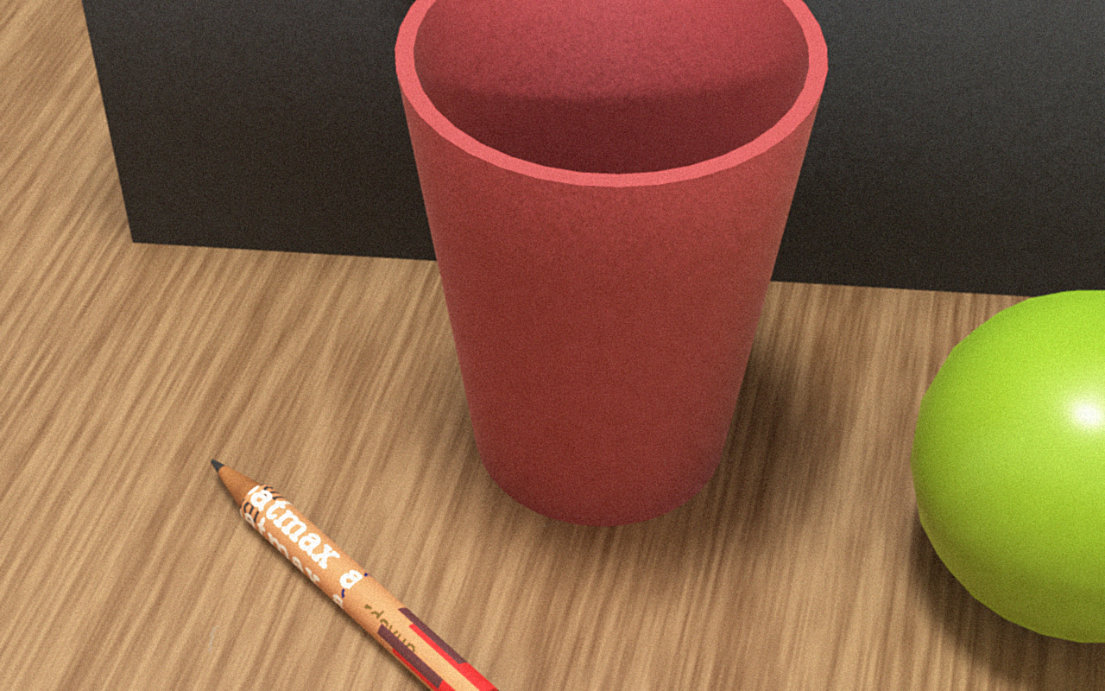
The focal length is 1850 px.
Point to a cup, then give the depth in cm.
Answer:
[607,265], 29.4 cm

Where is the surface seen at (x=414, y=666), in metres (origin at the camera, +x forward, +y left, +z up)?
(0.323, 0.024, -0.056)

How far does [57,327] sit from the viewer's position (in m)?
0.390

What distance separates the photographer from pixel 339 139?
0.384 m

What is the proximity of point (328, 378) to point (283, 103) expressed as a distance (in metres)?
0.057

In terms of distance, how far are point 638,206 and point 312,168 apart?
12.5 cm

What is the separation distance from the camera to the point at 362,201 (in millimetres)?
395

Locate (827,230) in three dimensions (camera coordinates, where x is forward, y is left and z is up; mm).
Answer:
(389, -58, 24)

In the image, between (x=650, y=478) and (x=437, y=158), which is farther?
(x=650, y=478)

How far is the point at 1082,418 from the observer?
0.299 metres

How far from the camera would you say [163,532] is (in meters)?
0.351

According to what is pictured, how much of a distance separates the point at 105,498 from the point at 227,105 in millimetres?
84

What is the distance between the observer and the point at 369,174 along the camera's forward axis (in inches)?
15.34

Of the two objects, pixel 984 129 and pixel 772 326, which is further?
pixel 772 326

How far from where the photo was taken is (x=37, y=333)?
389mm

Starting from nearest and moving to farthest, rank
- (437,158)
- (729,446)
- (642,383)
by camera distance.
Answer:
1. (437,158)
2. (642,383)
3. (729,446)

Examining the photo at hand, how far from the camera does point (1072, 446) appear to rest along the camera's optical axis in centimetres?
29.7
